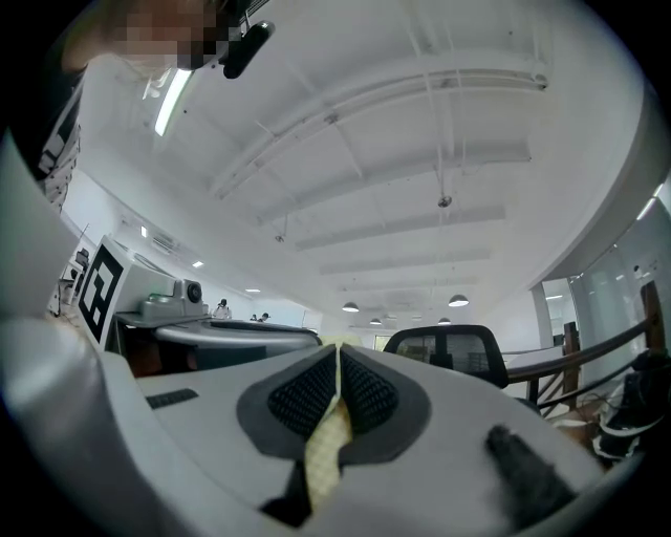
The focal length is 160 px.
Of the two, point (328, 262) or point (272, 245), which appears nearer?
point (272, 245)

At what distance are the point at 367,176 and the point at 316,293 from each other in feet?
14.242

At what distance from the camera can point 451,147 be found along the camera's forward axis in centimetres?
164.4

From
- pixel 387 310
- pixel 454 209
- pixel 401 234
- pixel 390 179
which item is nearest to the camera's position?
pixel 390 179

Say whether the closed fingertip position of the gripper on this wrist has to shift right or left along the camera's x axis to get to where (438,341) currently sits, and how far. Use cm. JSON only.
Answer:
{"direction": "right", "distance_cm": 29.5}

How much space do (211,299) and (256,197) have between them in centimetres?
499.7

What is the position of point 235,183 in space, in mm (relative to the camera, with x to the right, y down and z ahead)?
(-1989, -1590, 2449)

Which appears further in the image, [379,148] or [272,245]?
[272,245]

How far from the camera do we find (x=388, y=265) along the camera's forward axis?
4.712 m

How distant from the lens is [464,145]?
1484mm

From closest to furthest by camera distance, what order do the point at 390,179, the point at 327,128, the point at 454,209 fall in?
the point at 327,128, the point at 390,179, the point at 454,209

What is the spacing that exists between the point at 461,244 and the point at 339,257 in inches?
139.93

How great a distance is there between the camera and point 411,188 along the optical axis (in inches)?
99.42

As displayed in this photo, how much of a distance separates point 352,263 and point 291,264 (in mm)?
1995

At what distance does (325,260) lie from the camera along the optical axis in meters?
5.327

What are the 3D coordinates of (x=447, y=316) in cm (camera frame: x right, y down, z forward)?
(425.8, 197.2, 543.0)

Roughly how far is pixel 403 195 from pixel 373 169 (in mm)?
790

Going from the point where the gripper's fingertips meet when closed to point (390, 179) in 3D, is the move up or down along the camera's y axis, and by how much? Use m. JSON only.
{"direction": "up", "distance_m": 1.446}

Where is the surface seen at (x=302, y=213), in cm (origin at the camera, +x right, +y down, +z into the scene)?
(-87.6, -123.6, 347.6)

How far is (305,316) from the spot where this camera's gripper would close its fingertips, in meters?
6.457

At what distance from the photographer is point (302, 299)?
203.57 inches

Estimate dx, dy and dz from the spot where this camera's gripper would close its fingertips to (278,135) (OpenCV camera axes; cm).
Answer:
(-83.7, -183.8, 158.7)

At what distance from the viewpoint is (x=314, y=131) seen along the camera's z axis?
1.671 metres

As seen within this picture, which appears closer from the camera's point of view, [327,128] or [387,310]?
[327,128]

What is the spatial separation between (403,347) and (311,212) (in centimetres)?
344.9

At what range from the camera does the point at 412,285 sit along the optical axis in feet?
17.565

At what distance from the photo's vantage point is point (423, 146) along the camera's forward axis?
1796mm
